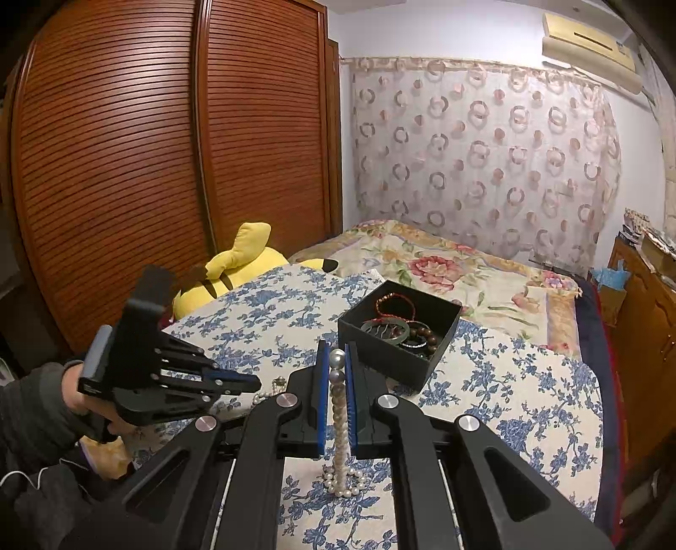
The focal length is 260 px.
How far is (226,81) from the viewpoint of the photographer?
67.6cm

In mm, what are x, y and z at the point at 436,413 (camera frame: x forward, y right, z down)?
(254, 113, 145)

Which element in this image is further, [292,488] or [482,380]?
[482,380]

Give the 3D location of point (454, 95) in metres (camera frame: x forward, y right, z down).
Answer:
(1.430, 0.893, -1.433)

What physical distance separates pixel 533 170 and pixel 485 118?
51.6 centimetres

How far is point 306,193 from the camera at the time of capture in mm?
1258

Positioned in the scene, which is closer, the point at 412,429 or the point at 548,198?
the point at 412,429

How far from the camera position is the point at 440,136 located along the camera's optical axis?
65.66 inches

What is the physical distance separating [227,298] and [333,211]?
1141mm

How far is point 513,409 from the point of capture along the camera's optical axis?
0.237 metres

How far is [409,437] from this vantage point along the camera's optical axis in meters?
0.061

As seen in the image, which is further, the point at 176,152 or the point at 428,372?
the point at 176,152

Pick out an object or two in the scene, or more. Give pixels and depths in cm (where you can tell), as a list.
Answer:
- long pearl necklace (339, 418)
- bed (443, 262): 119.0 cm

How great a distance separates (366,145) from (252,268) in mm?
1834

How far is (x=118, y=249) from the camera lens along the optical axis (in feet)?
2.028

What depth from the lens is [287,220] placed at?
3.933 ft

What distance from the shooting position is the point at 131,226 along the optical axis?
63.6 centimetres

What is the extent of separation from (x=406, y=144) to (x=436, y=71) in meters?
0.711
